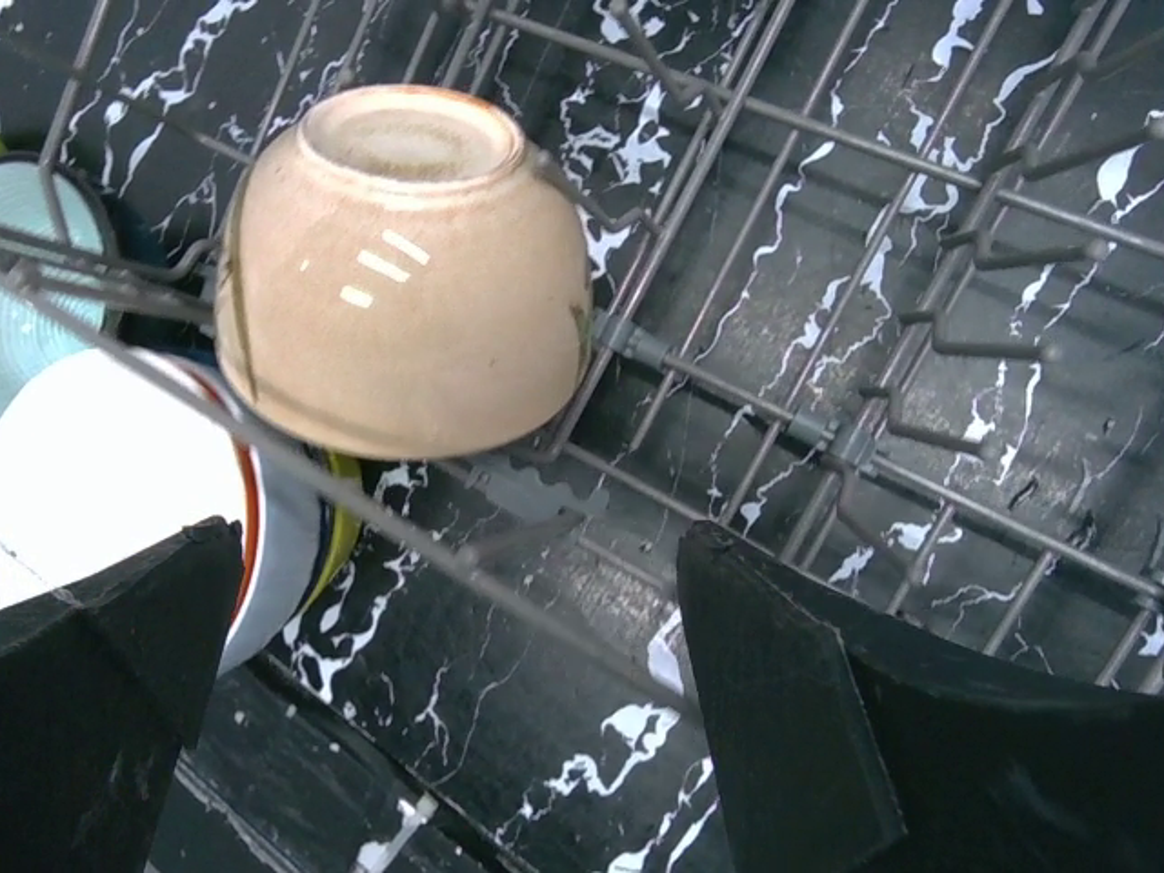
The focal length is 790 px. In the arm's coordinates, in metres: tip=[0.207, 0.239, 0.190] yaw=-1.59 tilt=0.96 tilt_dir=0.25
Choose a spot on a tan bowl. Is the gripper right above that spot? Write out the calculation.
Tan bowl: at (404, 271)
Where the gripper would land: (627, 502)
Error right in the picture ≈ -0.026 m
Error up in the picture ≈ 0.062 m
Picture right, in the arm's axes = (cos(yaw), sin(yaw)) = (cos(-1.59), sin(-1.59)) = (-0.019, -1.000)
Picture up, in the arm's axes = (-sin(yaw), cos(yaw)) = (1.000, -0.019)
Move = error right × picture right + error up × picture up = -0.026 × (-0.019, -1.000) + 0.062 × (1.000, -0.019) = (0.062, 0.025) m
Target = tip + move = (0.207, 0.239) + (0.062, 0.025) = (0.269, 0.264) m
Length of the move = √(0.062² + 0.025²) = 0.067 m
Lined up (within 0.02 m)? 0.067 ≥ 0.02, so no
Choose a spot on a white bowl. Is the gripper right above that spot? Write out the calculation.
White bowl: at (110, 468)
Where the gripper would land: (627, 502)
Error right in the picture ≈ -0.151 m
Error up in the picture ≈ 0.015 m
Picture right, in the arm's axes = (cos(yaw), sin(yaw)) = (cos(-1.59), sin(-1.59)) = (-0.019, -1.000)
Picture up, in the arm's axes = (-sin(yaw), cos(yaw)) = (1.000, -0.019)
Move = error right × picture right + error up × picture up = -0.151 × (-0.019, -1.000) + 0.015 × (1.000, -0.019) = (0.018, 0.151) m
Target = tip + move = (0.207, 0.239) + (0.018, 0.151) = (0.225, 0.390) m
Length of the move = √(0.018² + 0.151²) = 0.152 m
Lined up (within 0.02 m)? 0.152 ≥ 0.02, so no
